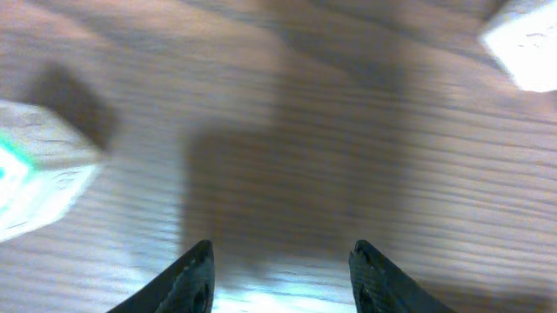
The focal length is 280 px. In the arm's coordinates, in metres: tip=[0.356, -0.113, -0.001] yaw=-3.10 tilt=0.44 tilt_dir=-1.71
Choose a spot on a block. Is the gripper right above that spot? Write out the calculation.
Block: at (50, 159)
Where the gripper would land: (276, 248)
Error right in the image ≈ -0.062 m
Error up in the image ≈ 0.034 m
Image right, in the arm's axes = (cos(yaw), sin(yaw)) = (cos(-3.10), sin(-3.10)) = (-0.999, -0.042)
Image up, in the arm's axes = (-sin(yaw), cos(yaw)) = (0.042, -0.999)
Move = error right × image right + error up × image up = -0.062 × (-0.999, -0.042) + 0.034 × (0.042, -0.999) = (0.063, -0.031) m
Target = tip + move = (0.356, -0.113) + (0.063, -0.031) = (0.419, -0.144) m
Distance to move = √(0.063² + (-0.031)²) = 0.070 m
Lined up (within 0.02 m)? 0.070 ≥ 0.02, so no
